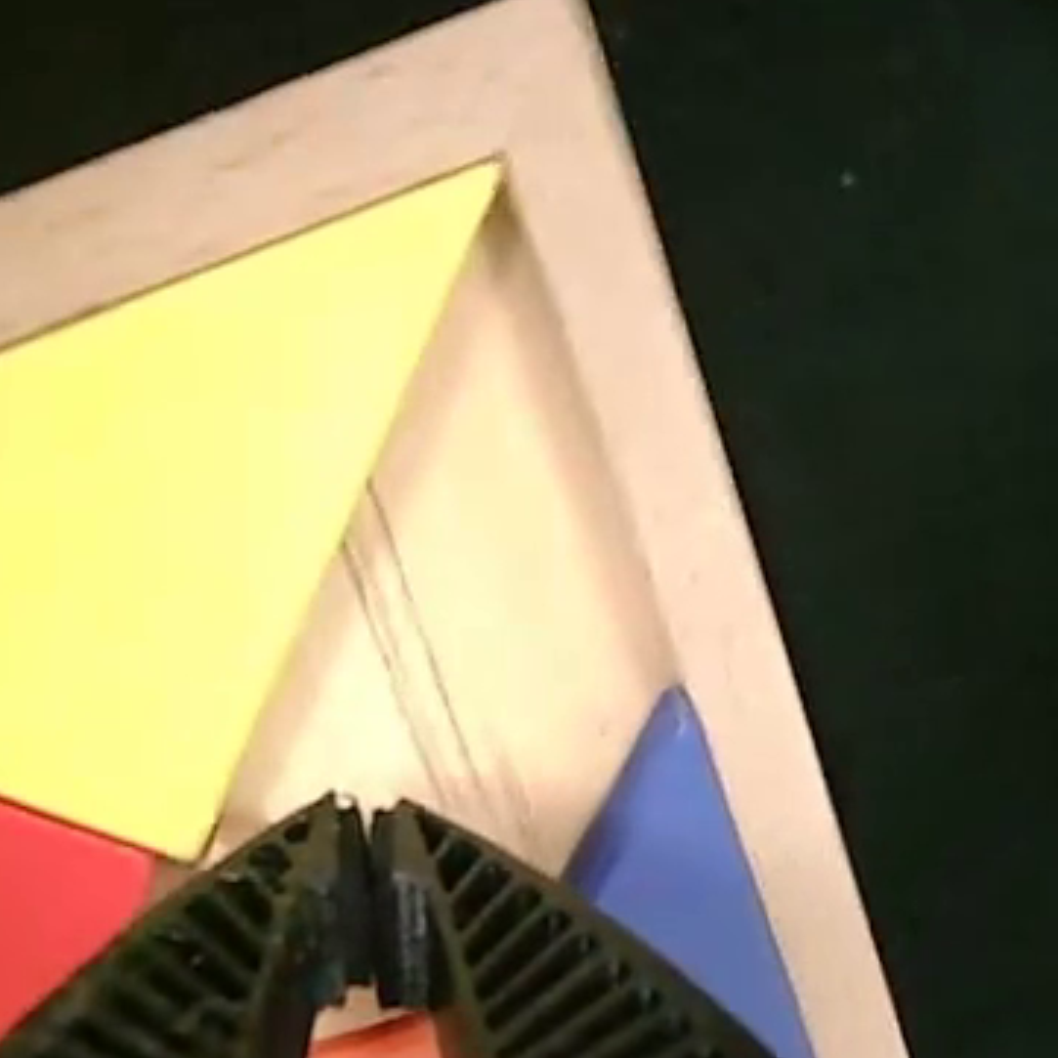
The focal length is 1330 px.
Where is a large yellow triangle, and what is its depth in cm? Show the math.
Pixel: (21, 572)
Edges: (6, 351), (197, 848)
Apparent span = √((197 − 6)² + (848 − 351)²) = 532 px
Actual span ≈ 4.8 cm
Distance = focal length × actual span / apparent span = 1330 × 4.8 / 532 = 12.0 cm
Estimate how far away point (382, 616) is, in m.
0.13
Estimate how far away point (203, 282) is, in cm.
11.0
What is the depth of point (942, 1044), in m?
0.15
